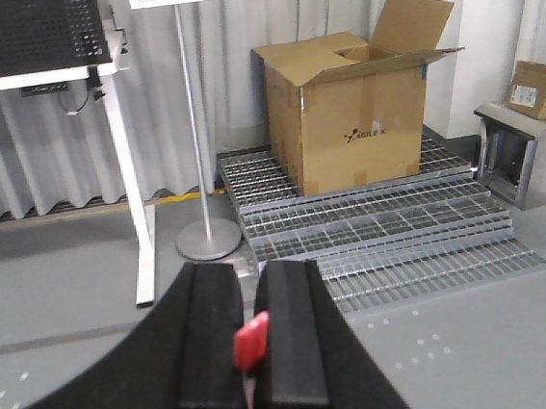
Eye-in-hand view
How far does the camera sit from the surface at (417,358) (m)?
1.44 m
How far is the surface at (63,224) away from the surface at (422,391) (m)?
1.62 m
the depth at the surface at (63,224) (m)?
2.13 m
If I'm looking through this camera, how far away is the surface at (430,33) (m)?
1.71 m
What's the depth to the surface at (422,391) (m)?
1.34 m
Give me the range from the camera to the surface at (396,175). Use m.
1.89 m
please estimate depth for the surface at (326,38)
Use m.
2.16 m
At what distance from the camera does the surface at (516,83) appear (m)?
2.00 m
